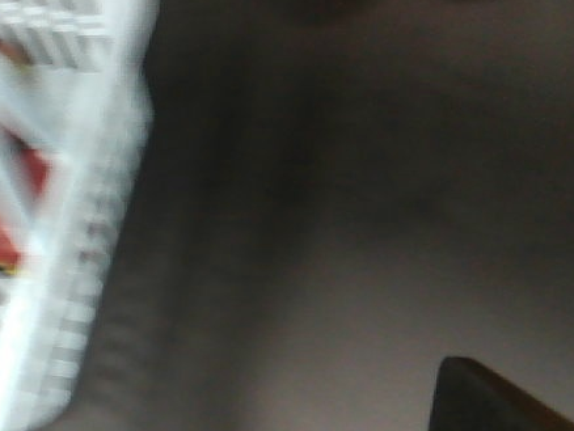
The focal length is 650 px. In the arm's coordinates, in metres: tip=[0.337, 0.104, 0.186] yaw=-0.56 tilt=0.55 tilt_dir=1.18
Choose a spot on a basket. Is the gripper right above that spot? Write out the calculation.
Basket: at (76, 8)
Where the gripper would land: (246, 375)
Gap right in the picture ≈ -0.096 m
Gap up in the picture ≈ 0.206 m
Picture right, in the arm's axes = (cos(yaw), sin(yaw)) = (cos(-0.56), sin(-0.56)) = (0.847, -0.531)
Picture up, in the arm's axes = (-sin(yaw), cos(yaw)) = (0.531, 0.847)
Move = gap right · picture right + gap up · picture up = -0.096 · (0.847, -0.531) + 0.206 · (0.531, 0.847) = (0.028, 0.225) m
Goal = tip + move = (0.337, 0.104) + (0.028, 0.225) = (0.365, 0.329) m
Distance to move = √(0.028² + 0.225²) = 0.227 m
Lined up (within 0.02 m)? 0.227 ≥ 0.02, so no
